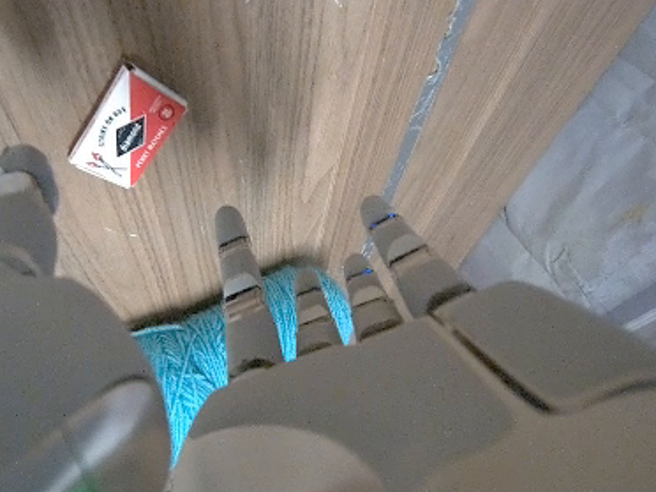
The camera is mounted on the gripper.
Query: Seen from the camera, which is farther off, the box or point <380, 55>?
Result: point <380, 55>
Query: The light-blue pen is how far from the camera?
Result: not found
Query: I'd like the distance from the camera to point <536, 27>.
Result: around 34.8 cm
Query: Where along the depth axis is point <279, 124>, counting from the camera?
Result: around 25.6 cm
